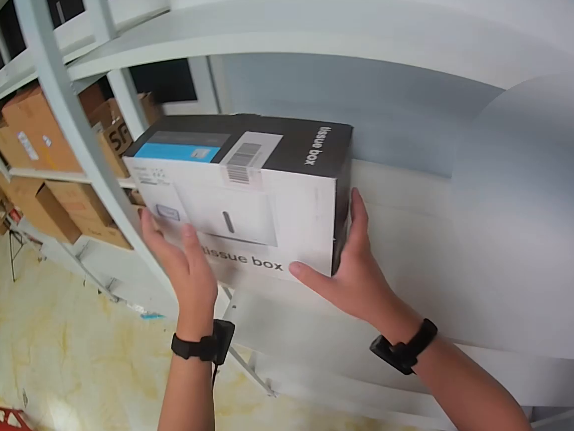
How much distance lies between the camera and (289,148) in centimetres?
32.8

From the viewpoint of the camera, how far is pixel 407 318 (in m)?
0.331

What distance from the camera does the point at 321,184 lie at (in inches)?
12.00

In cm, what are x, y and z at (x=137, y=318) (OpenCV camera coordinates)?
(-102.3, 66.4, 180.2)

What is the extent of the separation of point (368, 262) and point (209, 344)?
24.4 cm

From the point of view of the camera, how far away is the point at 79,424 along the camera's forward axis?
118.1cm

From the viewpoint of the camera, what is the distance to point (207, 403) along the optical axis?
364 mm

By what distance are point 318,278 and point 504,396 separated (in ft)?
0.964

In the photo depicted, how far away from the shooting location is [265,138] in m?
0.347

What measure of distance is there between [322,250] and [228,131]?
0.192 meters

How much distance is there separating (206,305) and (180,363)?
9.1 centimetres

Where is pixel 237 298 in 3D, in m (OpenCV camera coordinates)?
(-0.143, 0.233, 0.844)

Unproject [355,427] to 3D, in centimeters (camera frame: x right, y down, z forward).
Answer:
(29.1, 94.5, 111.0)

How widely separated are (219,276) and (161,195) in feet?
0.555

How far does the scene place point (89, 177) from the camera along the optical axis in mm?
351

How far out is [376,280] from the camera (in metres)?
0.352

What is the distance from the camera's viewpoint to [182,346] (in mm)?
373
